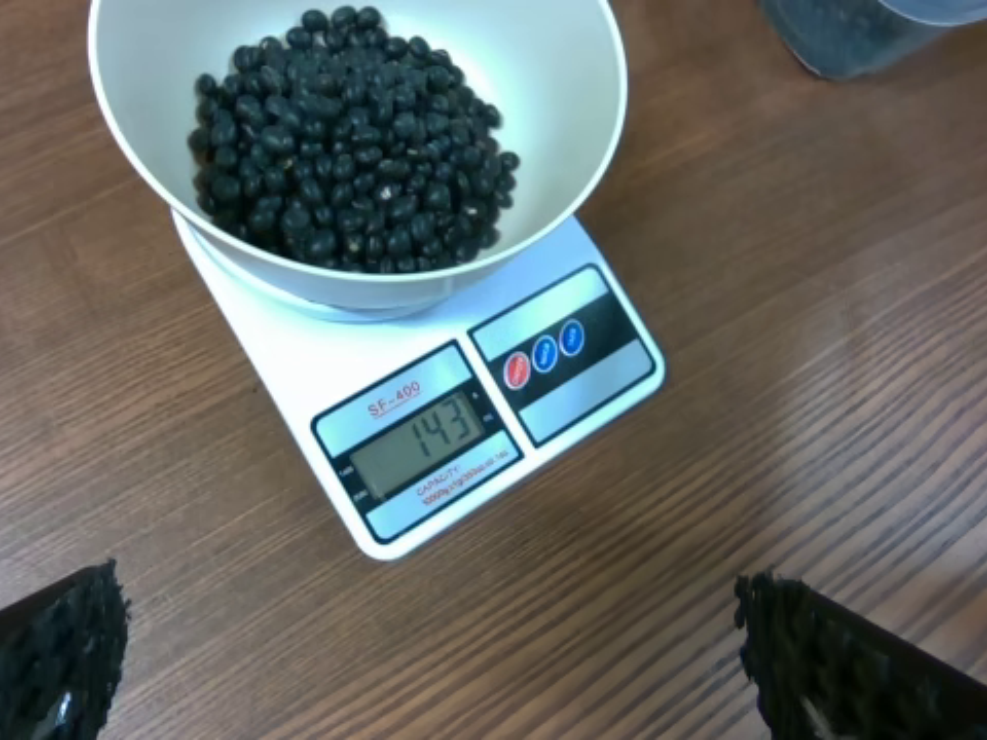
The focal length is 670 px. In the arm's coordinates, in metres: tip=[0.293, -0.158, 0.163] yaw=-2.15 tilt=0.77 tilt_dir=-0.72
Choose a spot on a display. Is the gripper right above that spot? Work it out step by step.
Display: pixel (430, 436)
Spot straight below the gripper: (388, 590)
Error right in the picture ≈ 0.014 m
Error up in the picture ≈ 0.058 m
Picture right, in the arm's axes = (cos(yaw), sin(yaw)) = (cos(-2.15), sin(-2.15)) = (-0.547, -0.837)
Picture up, in the arm's axes = (-sin(yaw), cos(yaw)) = (0.837, -0.547)
Move = error right * picture right + error up * picture up = 0.014 * (-0.547, -0.837) + 0.058 * (0.837, -0.547) = (0.041, -0.043) m
New position = tip + move = (0.293, -0.158) + (0.041, -0.043) = (0.334, -0.201) m
Distance to move = sqrt(0.041^2 + (-0.043)^2) = 0.059 m
Lined up (within 0.02 m)? 0.059 >= 0.02, so no
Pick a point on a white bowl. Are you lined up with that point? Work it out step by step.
White bowl: pixel (582, 83)
Spot straight below the gripper: (388, 590)
Error right in the picture ≈ 0.059 m
Error up in the picture ≈ 0.173 m
Picture right, in the arm's axes = (cos(yaw), sin(yaw)) = (cos(-2.15), sin(-2.15)) = (-0.547, -0.837)
Picture up, in the arm's axes = (-sin(yaw), cos(yaw)) = (0.837, -0.547)
Move = error right * picture right + error up * picture up = 0.059 * (-0.547, -0.837) + 0.173 * (0.837, -0.547) = (0.113, -0.144) m
New position = tip + move = (0.293, -0.158) + (0.113, -0.144) = (0.406, -0.302) m
Distance to move = sqrt(0.113^2 + (-0.144)^2) = 0.183 m
Lined up (within 0.02 m)? 0.183 >= 0.02, so no
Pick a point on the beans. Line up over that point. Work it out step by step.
Beans: pixel (350, 140)
Spot straight below the gripper: (388, 590)
Error right in the picture ≈ -0.022 m
Error up in the picture ≈ 0.155 m
Picture right, in the arm's axes = (cos(yaw), sin(yaw)) = (cos(-2.15), sin(-2.15)) = (-0.547, -0.837)
Picture up, in the arm's axes = (-sin(yaw), cos(yaw)) = (0.837, -0.547)
Move = error right * picture right + error up * picture up = -0.022 * (-0.547, -0.837) + 0.155 * (0.837, -0.547) = (0.142, -0.066) m
New position = tip + move = (0.293, -0.158) + (0.142, -0.066) = (0.435, -0.224) m
Distance to move = sqrt(0.142^2 + (-0.066)^2) = 0.157 m
Lined up to begin with (within 0.02 m)? 0.157 >= 0.02, so no
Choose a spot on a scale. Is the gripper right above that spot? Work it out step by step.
Scale: pixel (601, 381)
Spot straight below the gripper: (388, 590)
Error right in the picture ≈ 0.086 m
Error up in the picture ≈ 0.084 m
Picture right, in the arm's axes = (cos(yaw), sin(yaw)) = (cos(-2.15), sin(-2.15)) = (-0.547, -0.837)
Picture up, in the arm's axes = (-sin(yaw), cos(yaw)) = (0.837, -0.547)
Move = error right * picture right + error up * picture up = 0.086 * (-0.547, -0.837) + 0.084 * (0.837, -0.547) = (0.023, -0.118) m
New position = tip + move = (0.293, -0.158) + (0.023, -0.118) = (0.316, -0.276) m
Distance to move = sqrt(0.023^2 + (-0.118)^2) = 0.120 m
Lined up (within 0.02 m)? 0.120 >= 0.02, so no
